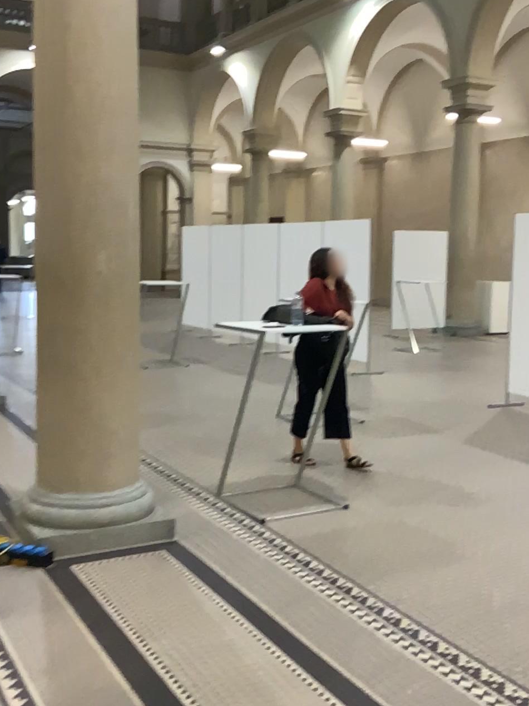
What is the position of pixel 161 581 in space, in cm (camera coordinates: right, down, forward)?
(-47, 104, 413)

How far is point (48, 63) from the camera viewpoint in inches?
174

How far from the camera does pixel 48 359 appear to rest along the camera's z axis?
4.61 m

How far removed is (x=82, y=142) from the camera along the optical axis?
4.44 meters

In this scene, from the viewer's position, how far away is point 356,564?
4.41 m

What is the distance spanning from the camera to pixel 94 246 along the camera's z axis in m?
4.50

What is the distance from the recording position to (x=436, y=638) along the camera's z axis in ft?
11.7

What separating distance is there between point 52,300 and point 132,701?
216cm

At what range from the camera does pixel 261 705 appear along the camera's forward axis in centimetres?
305

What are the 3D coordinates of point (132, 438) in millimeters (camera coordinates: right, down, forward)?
(-699, 451, 4736)

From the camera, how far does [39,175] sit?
4479 mm

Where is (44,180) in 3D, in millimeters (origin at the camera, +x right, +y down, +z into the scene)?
(-1100, -865, 4466)

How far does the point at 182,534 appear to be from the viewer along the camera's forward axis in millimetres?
4769
